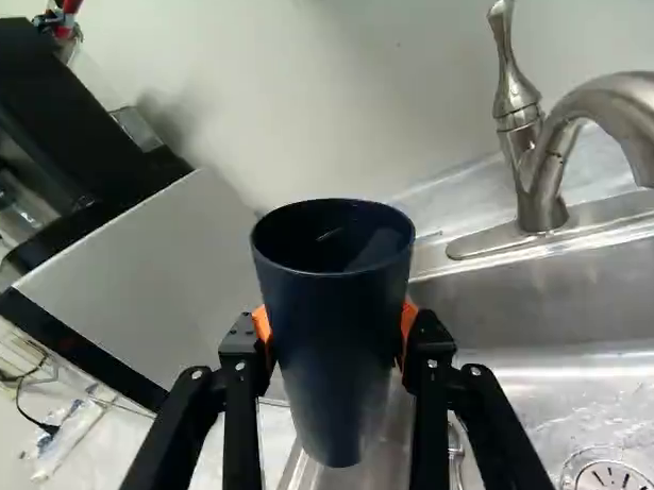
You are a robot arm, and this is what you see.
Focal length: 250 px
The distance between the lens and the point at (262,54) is 0.436 metres.
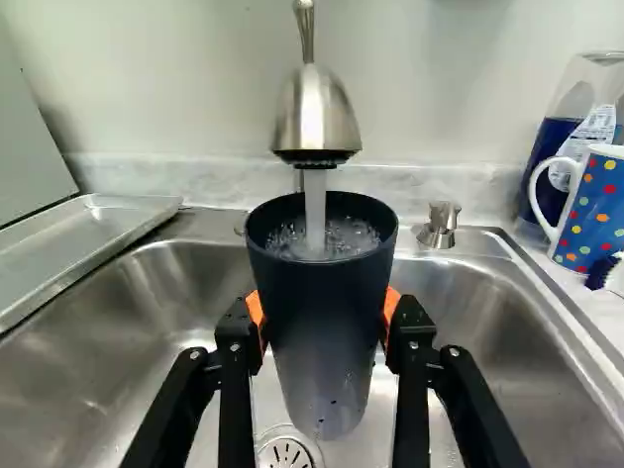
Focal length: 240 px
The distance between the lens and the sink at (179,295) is 0.426 metres.
